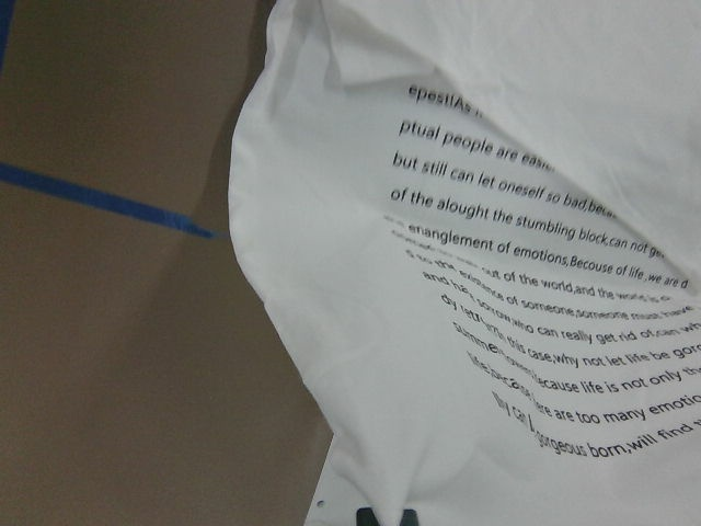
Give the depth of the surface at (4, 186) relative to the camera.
I'd say 29.2 centimetres.

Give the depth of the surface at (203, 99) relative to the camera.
I'd say 30.9 centimetres.

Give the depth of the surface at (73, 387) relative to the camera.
I'd say 32.6 centimetres.

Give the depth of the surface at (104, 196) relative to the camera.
I'd say 30.7 centimetres.

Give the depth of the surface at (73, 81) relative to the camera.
I'd say 29.0 centimetres.

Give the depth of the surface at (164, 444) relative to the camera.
I'd say 35.0 centimetres.

